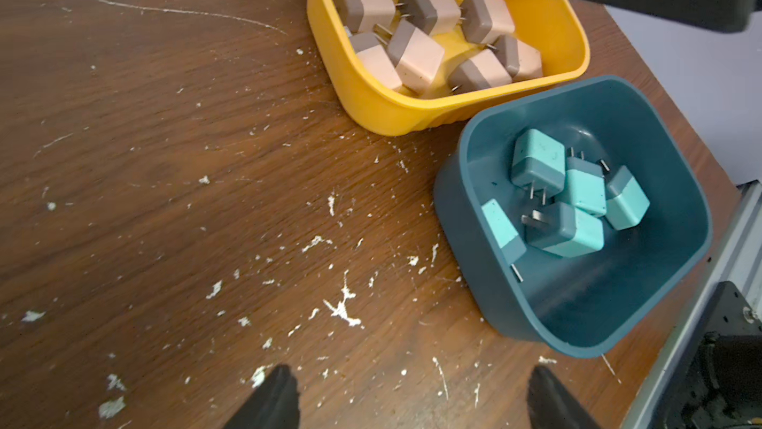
Question: Is it accurate to tell a viewer of this photo that the blue plugs at 566,232 sits on the right side of the pink plugs at 416,64?
Answer: yes

Question: To shift a zoomed-in viewing window from the pink plugs at 416,64 over to the blue plugs at 566,232, would the window move right or left?
Answer: right

